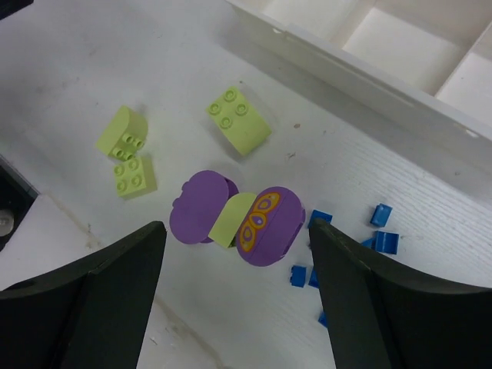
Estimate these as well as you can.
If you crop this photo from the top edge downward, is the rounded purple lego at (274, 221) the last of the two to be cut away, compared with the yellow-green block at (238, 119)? yes
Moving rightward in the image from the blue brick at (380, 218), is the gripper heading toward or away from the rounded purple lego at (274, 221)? away from
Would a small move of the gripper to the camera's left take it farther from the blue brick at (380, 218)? yes
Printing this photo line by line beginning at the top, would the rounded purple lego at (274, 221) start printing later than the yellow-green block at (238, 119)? yes
